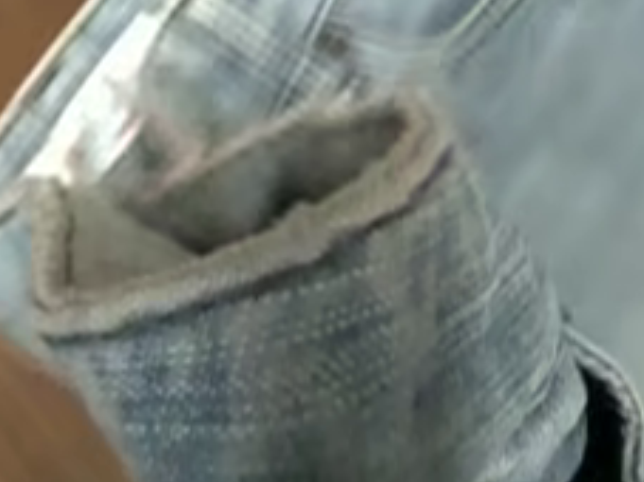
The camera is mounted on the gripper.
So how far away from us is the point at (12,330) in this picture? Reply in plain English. The camera is 23.2 centimetres from the point at (12,330).
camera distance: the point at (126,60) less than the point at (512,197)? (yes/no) Yes.
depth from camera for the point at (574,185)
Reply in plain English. Depth: 28.9 centimetres.
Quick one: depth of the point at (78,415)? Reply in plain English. The point at (78,415) sits about 24.6 centimetres away.
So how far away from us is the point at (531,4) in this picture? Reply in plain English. Maybe 26.4 centimetres.
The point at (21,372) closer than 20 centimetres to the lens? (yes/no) No.
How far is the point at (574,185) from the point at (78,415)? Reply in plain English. About 16.2 centimetres apart.
